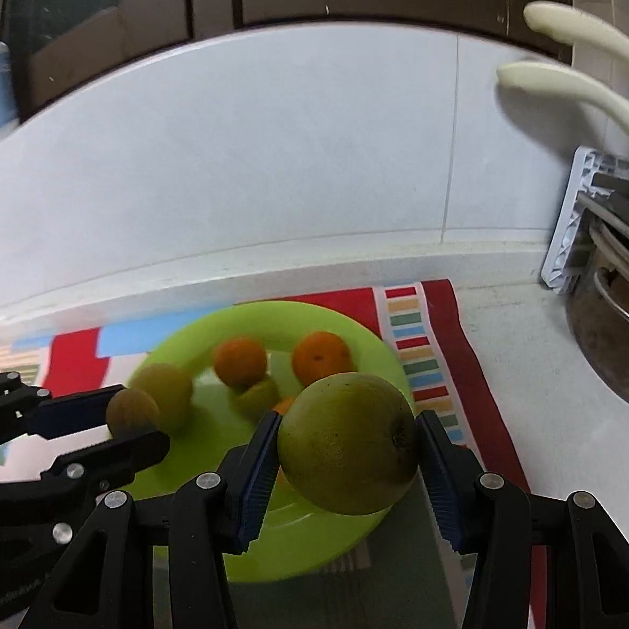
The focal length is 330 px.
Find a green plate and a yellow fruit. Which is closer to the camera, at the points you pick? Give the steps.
Green plate: at (301, 536), depth ≈ 15.1 cm
Yellow fruit: at (348, 445), depth ≈ 8.9 cm
Comparison: 8.9 < 15.1
Closer: yellow fruit
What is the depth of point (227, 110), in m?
0.19
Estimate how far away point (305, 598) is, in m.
0.13
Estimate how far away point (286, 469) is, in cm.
9.7
